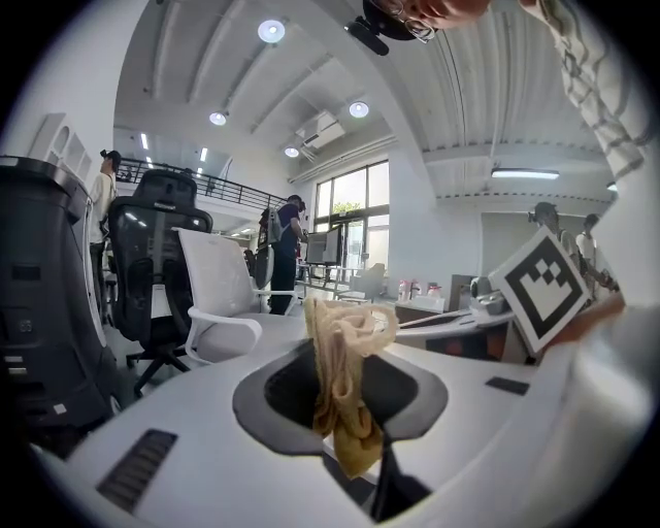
The difference in camera distance, the spot at 396,233 minus the spot at 435,266, is 2 ft.
Of the spot at 283,163 and the spot at 434,218, the more distant from the viewpoint is the spot at 283,163.
The depth of the spot at 327,168 is 17 ft.
The camera's distance to the spot at 393,284 comes out to 13 ft.
Along the camera's viewing axis, the spot at 329,223 is 19 ft out.
The spot at 393,284 and the spot at 327,168 sit about 15 ft from each other.
